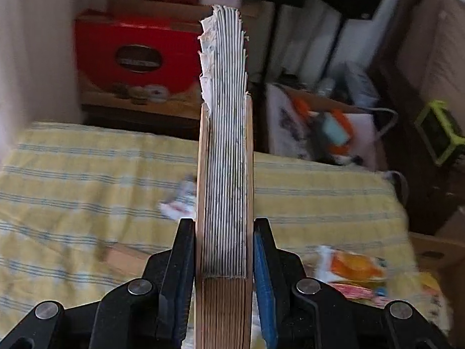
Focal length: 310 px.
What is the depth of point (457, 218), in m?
0.681
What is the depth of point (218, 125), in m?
0.121
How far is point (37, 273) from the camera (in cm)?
27.2
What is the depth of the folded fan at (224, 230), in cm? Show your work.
True size ≈ 2.1 cm
Edges: (196, 229), (252, 231)
Size in the image = sqrt((252 - 196)^2 + (231 - 229)^2) = 56 px
Depth = focal length * true size / size in the image = 310 * 2.1 / 56 = 11.6 cm
